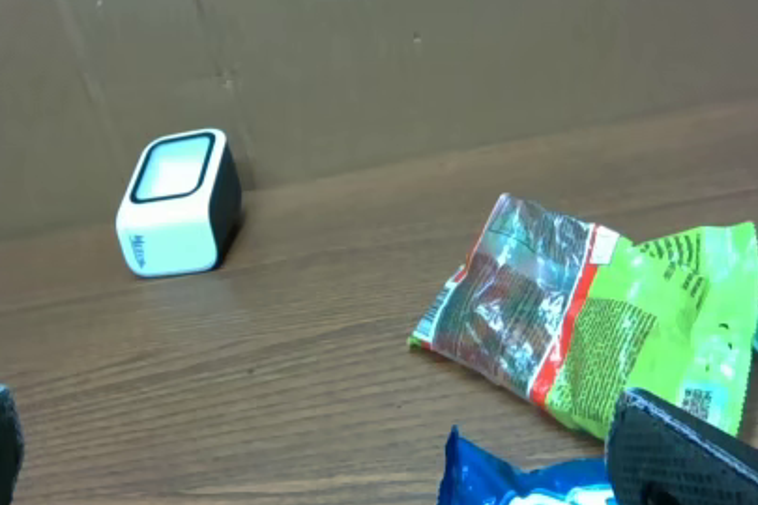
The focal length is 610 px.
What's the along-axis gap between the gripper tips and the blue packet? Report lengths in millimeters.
89 mm along the approach axis.
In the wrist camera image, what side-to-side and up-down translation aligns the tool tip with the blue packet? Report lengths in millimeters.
About 71 mm right and 128 mm down.
